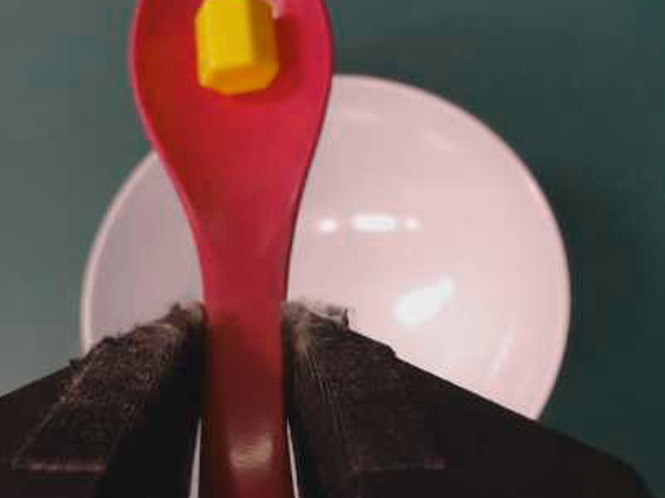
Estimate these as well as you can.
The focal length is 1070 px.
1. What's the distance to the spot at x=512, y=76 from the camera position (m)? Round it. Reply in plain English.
The image puts the spot at x=512, y=76 at a depth of 0.42 m.
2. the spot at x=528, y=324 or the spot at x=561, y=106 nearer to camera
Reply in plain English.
Comparing how far the spot at x=528, y=324 and the spot at x=561, y=106 are from the camera, the nearer is the spot at x=528, y=324.
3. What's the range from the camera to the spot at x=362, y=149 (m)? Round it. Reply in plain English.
The spot at x=362, y=149 lies at roughly 0.38 m from the camera.
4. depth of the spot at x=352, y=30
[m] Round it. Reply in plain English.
From where the picture was taken, the spot at x=352, y=30 is about 0.43 m away.
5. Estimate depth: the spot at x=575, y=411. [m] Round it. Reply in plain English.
Relative to the camera, the spot at x=575, y=411 sits at a depth of 0.37 m.
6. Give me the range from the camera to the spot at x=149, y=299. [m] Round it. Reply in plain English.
As far as I can tell, the spot at x=149, y=299 is 0.36 m from the camera.
